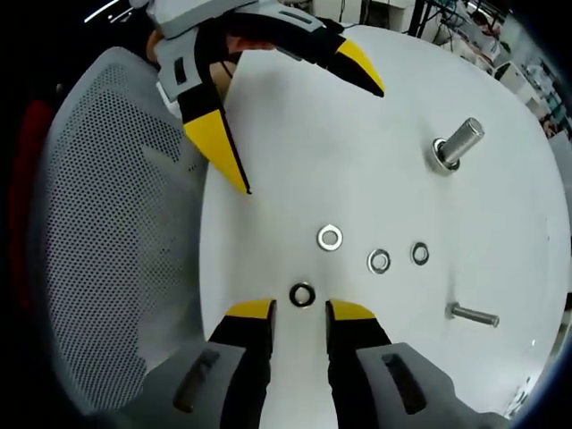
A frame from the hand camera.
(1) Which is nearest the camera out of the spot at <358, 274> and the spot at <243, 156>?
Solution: the spot at <358, 274>
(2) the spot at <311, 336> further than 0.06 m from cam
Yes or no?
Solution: yes
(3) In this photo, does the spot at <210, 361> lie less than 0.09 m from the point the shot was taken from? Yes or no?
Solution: yes
